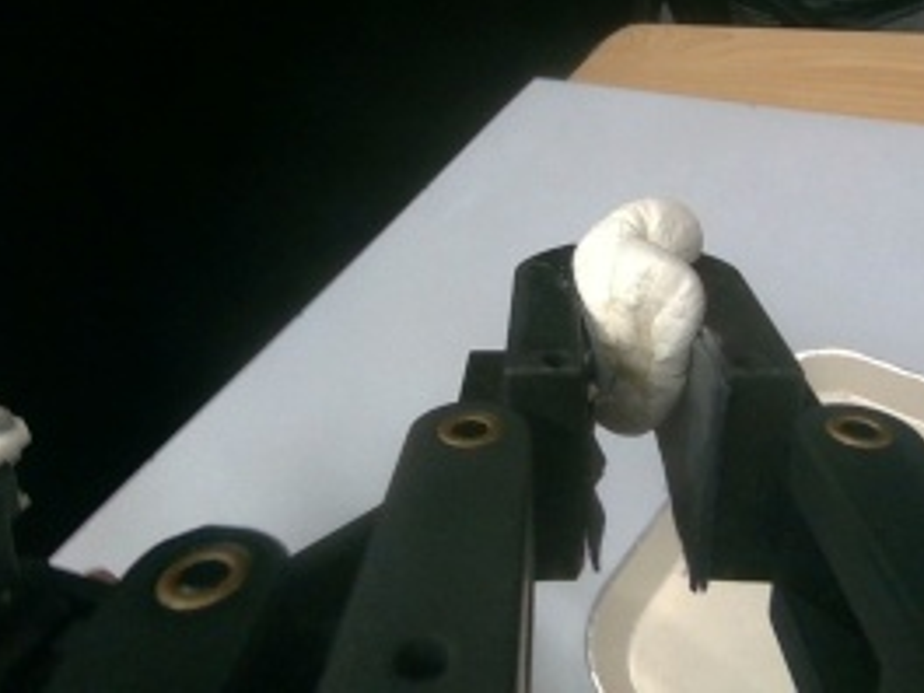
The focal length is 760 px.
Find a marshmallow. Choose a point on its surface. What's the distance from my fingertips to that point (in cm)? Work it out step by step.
Where the fingertips would meet: at (604, 317), depth ~ 11.2 cm
Marshmallow: at (642, 313), depth ~ 9.1 cm
Ahead = object depth - fingertip depth = 9.1 - 11.2 = -2.1 cm
Right of the fingertips ~ 0.3 cm
Down from the fingertips ~ -0.2 cm
Total distance = sqrt(ahead**2 + right**2 + down**2) = sqrt((-2.1)**2 + 0.3**2 + (-0.2)**2) = 2.1 cm
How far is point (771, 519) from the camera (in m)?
0.08
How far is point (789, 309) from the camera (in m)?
0.33
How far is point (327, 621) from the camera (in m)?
0.06
